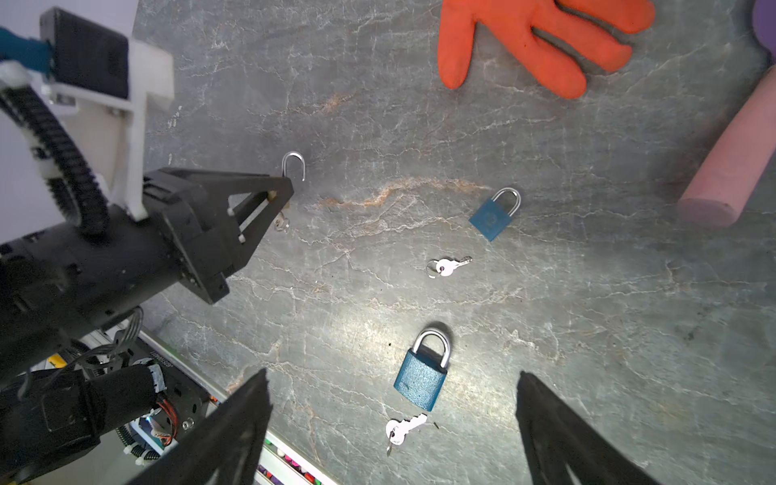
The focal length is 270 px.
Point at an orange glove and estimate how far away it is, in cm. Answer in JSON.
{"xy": [510, 17], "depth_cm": 21.4}
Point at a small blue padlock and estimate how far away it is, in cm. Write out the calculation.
Pixel: (489, 219)
Opposite edges: (479, 231), (518, 192)
Size in pixels = sqrt((518 - 479)^2 + (231 - 192)^2) = 55 px
Physical size ≈ 4.4 cm
Depth = focal length * physical size / size in pixels = 270 * 4.4 / 55 = 21.6 cm
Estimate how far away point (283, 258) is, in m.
0.308
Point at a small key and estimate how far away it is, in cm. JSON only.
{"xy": [445, 265], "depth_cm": 24.1}
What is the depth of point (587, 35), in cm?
19.5
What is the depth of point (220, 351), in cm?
33.8
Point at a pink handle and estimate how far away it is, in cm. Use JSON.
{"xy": [715, 197], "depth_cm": 15.2}
